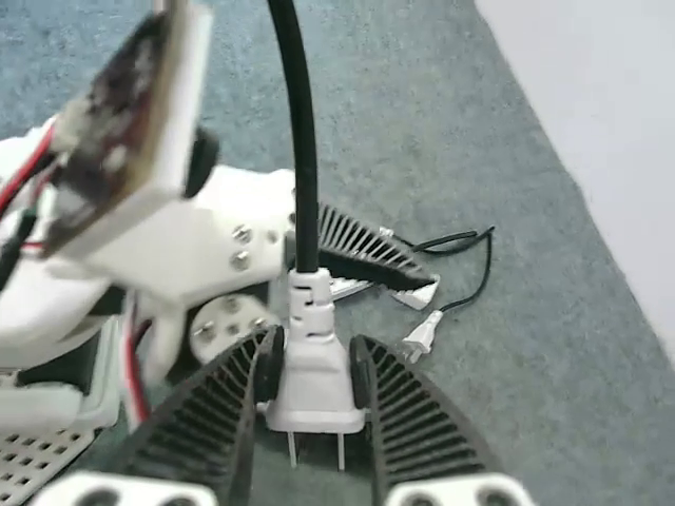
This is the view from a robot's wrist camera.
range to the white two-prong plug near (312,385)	12 centimeters
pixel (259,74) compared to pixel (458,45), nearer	pixel (259,74)
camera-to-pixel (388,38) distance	56 centimeters
